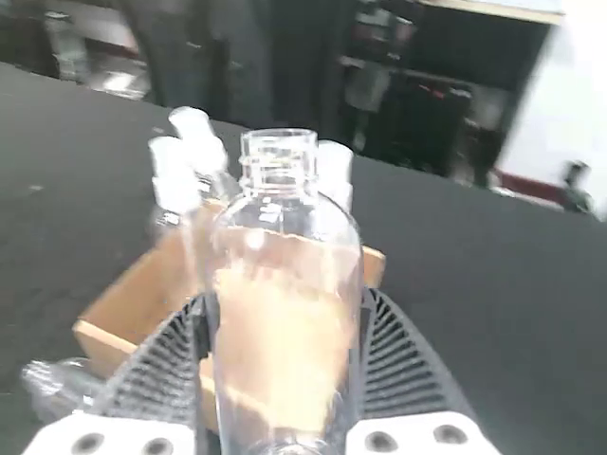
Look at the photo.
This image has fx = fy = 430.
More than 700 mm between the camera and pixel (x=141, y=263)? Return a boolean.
False

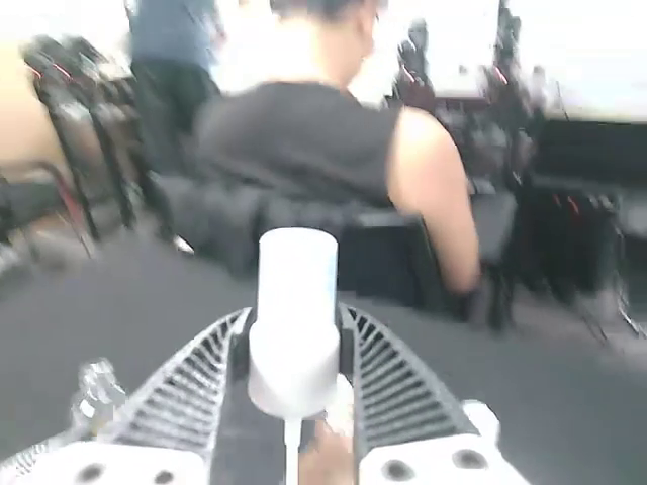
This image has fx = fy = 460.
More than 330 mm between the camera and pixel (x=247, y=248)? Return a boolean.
True

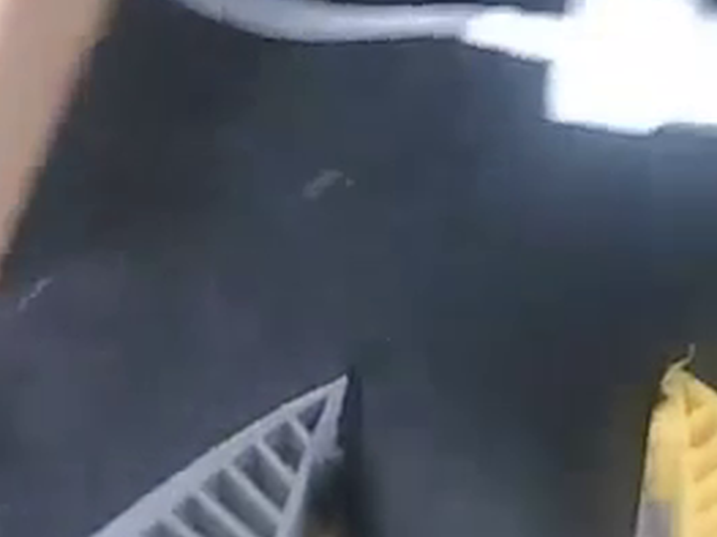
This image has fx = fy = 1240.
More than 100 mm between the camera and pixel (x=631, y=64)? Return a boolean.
True

